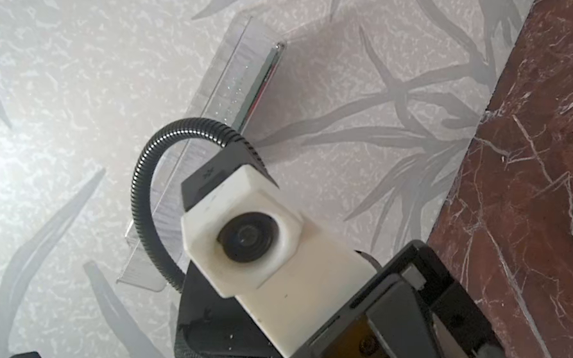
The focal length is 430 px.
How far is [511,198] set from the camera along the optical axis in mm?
504

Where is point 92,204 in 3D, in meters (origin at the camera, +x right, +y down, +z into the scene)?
(-0.264, 0.028, 0.720)

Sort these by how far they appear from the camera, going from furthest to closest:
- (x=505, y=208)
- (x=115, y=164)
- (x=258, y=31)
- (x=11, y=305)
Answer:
1. (x=11, y=305)
2. (x=115, y=164)
3. (x=258, y=31)
4. (x=505, y=208)

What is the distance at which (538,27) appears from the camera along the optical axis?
1.821 ft

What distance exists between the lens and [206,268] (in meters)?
0.162

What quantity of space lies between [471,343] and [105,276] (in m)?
0.661

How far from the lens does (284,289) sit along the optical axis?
0.174 meters

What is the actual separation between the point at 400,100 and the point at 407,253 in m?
0.544

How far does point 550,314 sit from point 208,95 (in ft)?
1.726

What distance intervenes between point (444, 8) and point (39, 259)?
2.305ft

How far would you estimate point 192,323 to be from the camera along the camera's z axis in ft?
0.860

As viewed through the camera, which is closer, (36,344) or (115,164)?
(115,164)

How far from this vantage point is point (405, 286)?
167mm

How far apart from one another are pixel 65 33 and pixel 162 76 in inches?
4.99

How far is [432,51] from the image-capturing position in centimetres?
68.2

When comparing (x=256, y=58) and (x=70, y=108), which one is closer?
(x=256, y=58)

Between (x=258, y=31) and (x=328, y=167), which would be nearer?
(x=258, y=31)

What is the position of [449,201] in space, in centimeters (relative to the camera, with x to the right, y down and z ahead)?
(25.3, 3.5, 64.4)

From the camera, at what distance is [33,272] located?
0.741m

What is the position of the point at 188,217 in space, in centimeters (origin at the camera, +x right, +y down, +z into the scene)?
(-3.1, 1.2, 16.7)

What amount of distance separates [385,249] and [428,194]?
119 mm

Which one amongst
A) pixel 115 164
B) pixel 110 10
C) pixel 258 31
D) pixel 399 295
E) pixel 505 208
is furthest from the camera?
pixel 115 164

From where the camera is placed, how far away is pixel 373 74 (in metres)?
0.689
